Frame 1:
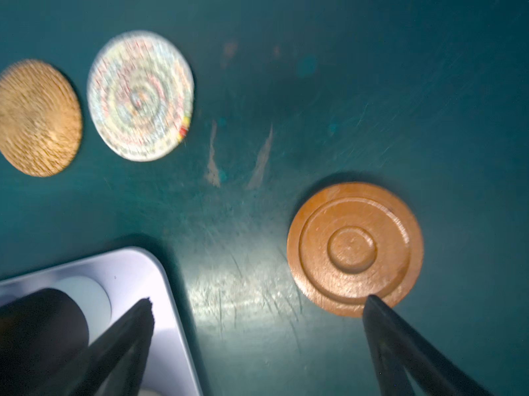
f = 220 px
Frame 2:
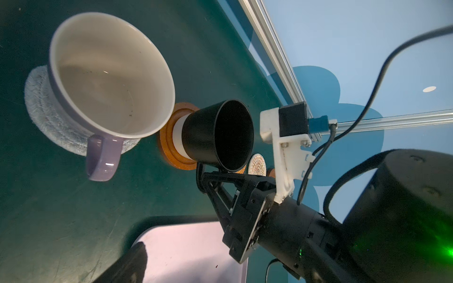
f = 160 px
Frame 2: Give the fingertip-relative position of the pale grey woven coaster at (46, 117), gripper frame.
Roughly 16.5 cm left, 5.2 cm up and 9.0 cm forward.
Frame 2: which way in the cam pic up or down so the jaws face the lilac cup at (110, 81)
Should be up.
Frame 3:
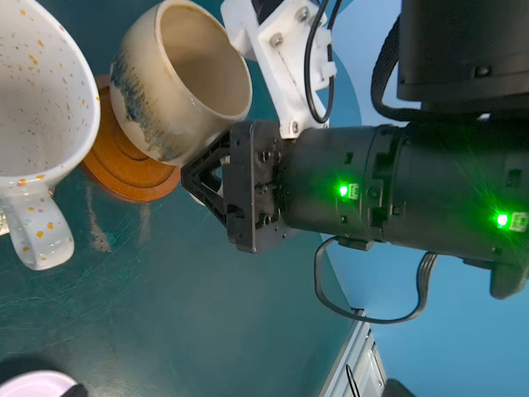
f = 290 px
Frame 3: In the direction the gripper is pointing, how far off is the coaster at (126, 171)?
About 18.8 cm, forward only.
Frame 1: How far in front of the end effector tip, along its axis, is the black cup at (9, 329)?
The black cup at (9, 329) is 3.5 cm ahead.
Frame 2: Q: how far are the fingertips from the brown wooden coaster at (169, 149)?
The fingertips are 18.0 cm from the brown wooden coaster at (169, 149).
